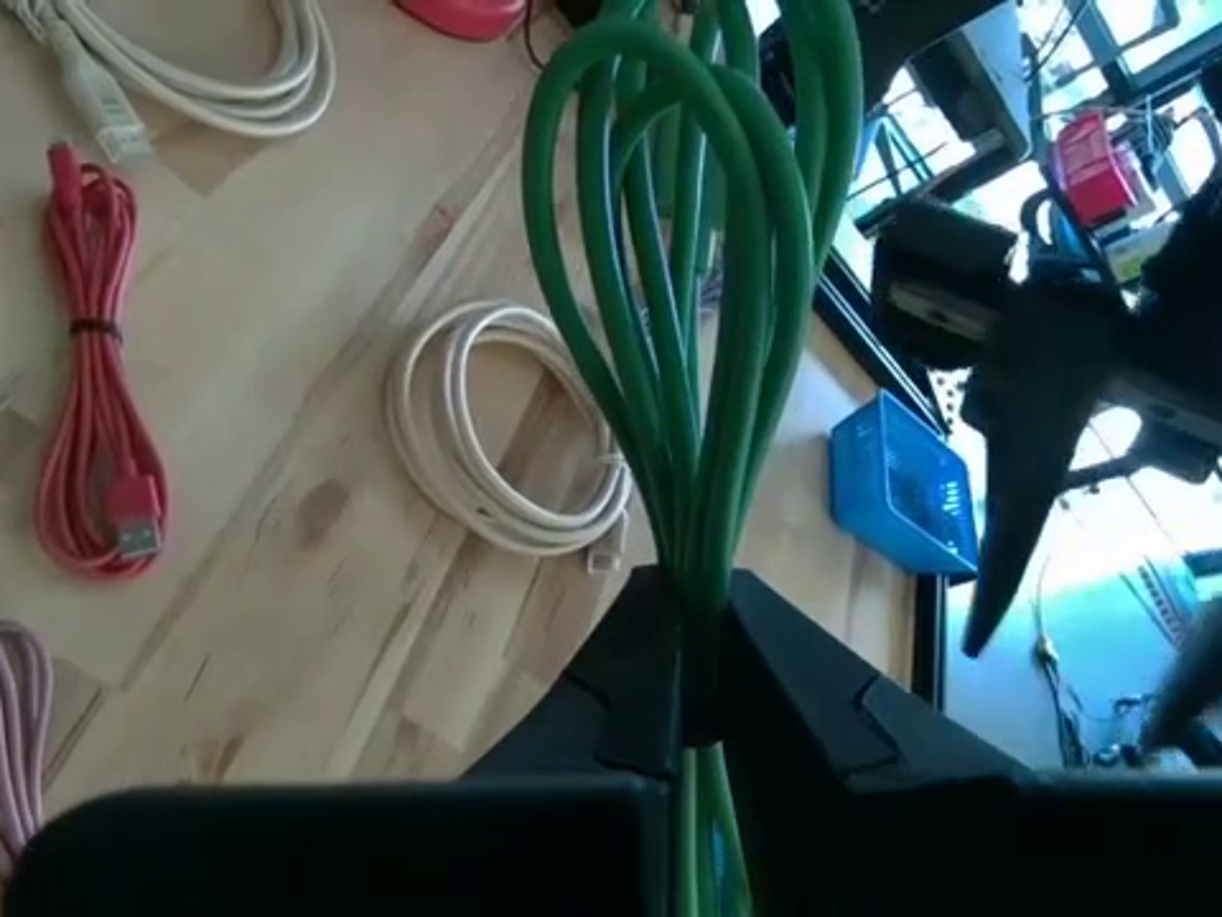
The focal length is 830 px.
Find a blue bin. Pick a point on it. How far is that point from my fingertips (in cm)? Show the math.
Where the fingertips would meet: pixel (704, 602), depth ≈ 10.9 cm
Blue bin: pixel (925, 500), depth ≈ 75.9 cm
Forward = object depth - fingertip depth = 75.9 - 10.9 = 65.0 cm
Right of the fingertips ≈ 26.7 cm
Down from the fingertips ≈ 1.7 cm
Distance = √(forward² + right² + down²) = √(65.0² + 26.7² + 1.7²) = 70.3 cm
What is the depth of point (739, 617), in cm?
8.8
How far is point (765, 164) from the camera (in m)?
0.089
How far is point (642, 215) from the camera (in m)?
0.102
